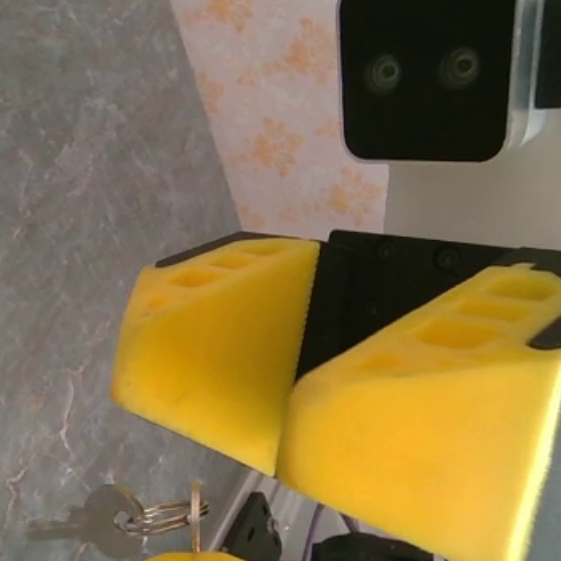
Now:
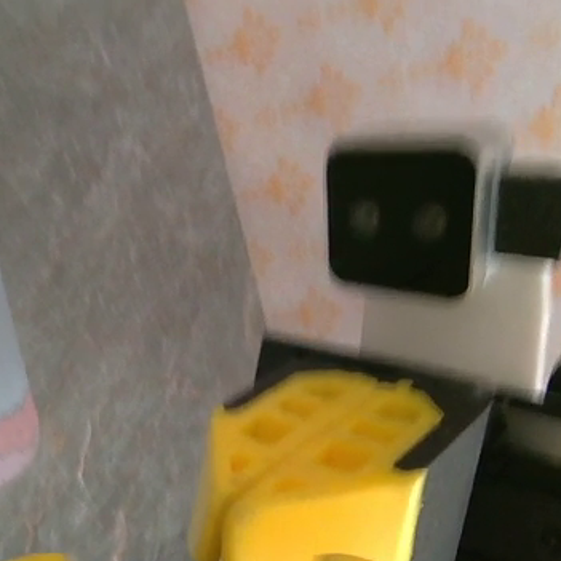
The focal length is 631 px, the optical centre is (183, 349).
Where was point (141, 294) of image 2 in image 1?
[122, 256]
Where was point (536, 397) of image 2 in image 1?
moved
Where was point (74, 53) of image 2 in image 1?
[37, 11]
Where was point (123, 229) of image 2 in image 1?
[100, 189]
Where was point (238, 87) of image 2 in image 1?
[219, 47]
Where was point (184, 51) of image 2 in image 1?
[159, 11]
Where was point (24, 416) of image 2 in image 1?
out of view
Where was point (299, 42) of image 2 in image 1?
out of view
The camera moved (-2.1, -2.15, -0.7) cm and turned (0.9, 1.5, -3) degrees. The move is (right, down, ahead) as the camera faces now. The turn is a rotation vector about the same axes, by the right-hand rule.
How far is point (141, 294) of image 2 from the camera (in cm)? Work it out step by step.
Match in image 1: (122, 256)
Lens distortion: small
Without the rotation = (122, 256) rotated by (-0.9, -1.5, 3) degrees = (110, 262)
Parallax in y = 262 - 294 = -32 px
Pixels from centre = 262 - 349 = -87 px
Depth = (focal length * move down - pixels from centre * move ahead) / parallax = (631 * (-2.15) - (-87) * (-0.7)) / (-32) = (-1356.65 - 60.9) / (-32) = -1417.55 / (-32) = 44.3 cm
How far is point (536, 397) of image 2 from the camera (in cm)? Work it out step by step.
Match in image 1: it moved, so can't triangulate
Estimated depth ≈ 15.9 cm
